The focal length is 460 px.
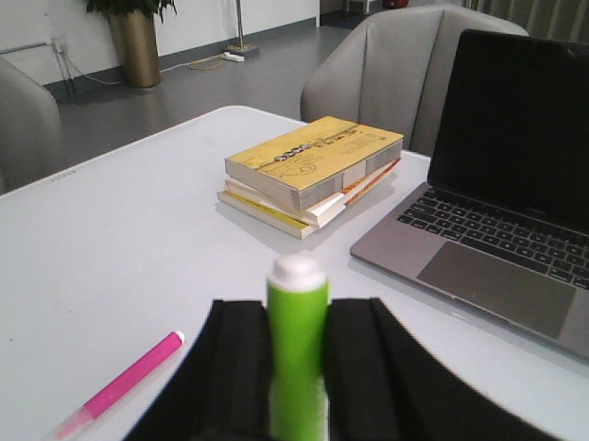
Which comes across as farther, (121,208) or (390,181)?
(390,181)

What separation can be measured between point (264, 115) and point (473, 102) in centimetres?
44.4

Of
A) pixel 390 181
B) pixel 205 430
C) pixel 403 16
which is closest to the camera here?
pixel 205 430

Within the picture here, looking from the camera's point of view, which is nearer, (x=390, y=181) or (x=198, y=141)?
(x=390, y=181)

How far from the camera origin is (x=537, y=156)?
22.57 inches

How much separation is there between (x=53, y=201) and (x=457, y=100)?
570 millimetres

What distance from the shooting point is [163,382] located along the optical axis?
1.323ft

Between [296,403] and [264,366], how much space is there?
0.025 meters

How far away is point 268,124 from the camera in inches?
35.06

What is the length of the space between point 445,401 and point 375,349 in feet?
0.067

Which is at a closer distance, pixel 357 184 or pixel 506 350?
pixel 506 350

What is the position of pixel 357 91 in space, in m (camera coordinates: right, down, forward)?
(0.144, -0.295, 1.055)

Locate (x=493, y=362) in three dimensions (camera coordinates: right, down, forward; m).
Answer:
(0.175, 0.125, 0.418)

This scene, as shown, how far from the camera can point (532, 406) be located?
1.251ft

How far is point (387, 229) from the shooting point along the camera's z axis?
57.2 cm

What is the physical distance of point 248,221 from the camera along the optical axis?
610 mm

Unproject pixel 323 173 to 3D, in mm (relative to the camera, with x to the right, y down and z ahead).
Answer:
(36, -58, 571)

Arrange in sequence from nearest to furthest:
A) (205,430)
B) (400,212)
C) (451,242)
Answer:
1. (205,430)
2. (451,242)
3. (400,212)

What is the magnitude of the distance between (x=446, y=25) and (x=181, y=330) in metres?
0.860

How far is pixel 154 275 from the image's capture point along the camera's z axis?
521mm

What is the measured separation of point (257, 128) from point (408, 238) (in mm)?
425

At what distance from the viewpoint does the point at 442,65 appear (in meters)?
0.995

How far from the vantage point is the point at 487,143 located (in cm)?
60.4
